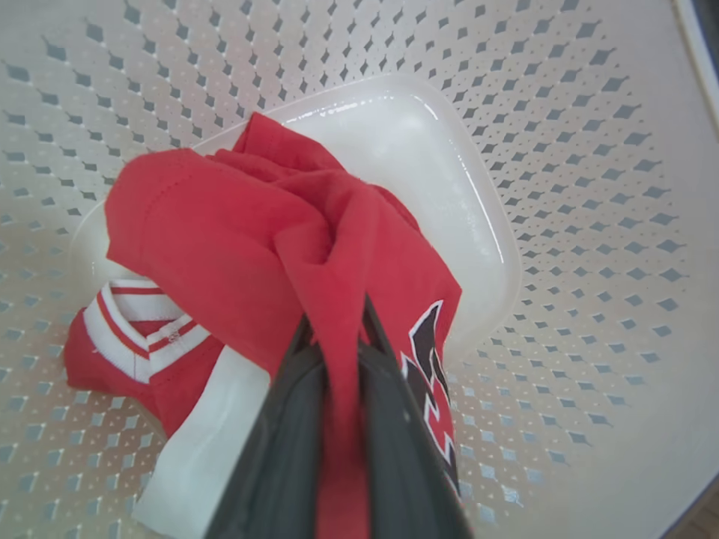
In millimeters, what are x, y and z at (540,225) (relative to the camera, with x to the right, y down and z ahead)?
(102, -25, 210)

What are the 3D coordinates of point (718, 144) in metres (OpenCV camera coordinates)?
(0.133, -0.046, 0.136)

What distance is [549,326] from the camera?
0.198 meters

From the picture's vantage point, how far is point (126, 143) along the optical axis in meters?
0.178

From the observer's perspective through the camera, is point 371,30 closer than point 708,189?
No

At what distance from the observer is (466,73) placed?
0.200 meters

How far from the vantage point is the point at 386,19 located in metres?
0.191

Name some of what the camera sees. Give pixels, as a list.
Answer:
- white-trimmed collar [135, 329]
- red clothing [216, 225]

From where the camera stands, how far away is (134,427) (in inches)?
7.28

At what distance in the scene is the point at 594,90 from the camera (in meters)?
0.160

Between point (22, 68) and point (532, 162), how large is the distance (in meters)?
0.224

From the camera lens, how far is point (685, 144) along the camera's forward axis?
143 millimetres

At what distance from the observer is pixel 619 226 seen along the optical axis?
0.174 meters

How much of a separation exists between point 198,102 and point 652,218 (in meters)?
0.222

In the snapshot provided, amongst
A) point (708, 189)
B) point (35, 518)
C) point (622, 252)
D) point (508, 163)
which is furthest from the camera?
point (508, 163)

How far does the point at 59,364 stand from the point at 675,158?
0.946 feet

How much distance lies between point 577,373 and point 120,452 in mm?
226

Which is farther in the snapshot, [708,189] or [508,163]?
[508,163]
